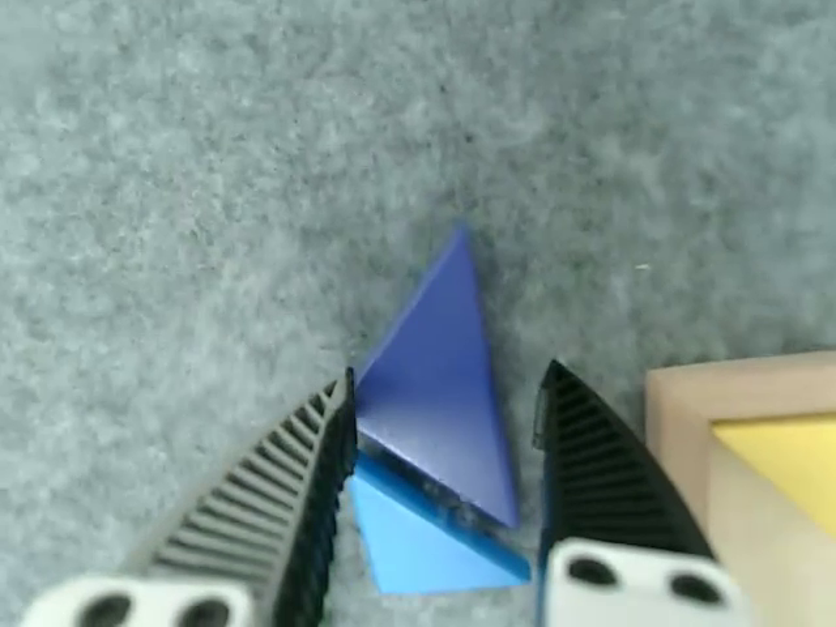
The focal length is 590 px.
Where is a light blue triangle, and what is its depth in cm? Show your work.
Position in the image: (418, 541)
Edge pixels: (393, 593), (443, 518)
Apparent size = √((443 − 393)² + (593 − 518)²) = 90 px
True size ≈ 2.1 cm
Distance from the camera = focal length × true size ÷ apparent size = 590 × 2.1 ÷ 90 = 13.8 cm
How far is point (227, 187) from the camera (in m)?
0.124
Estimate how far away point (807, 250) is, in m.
0.125
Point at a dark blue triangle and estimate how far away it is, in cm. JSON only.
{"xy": [438, 393], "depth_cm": 11.8}
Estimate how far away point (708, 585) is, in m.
0.071
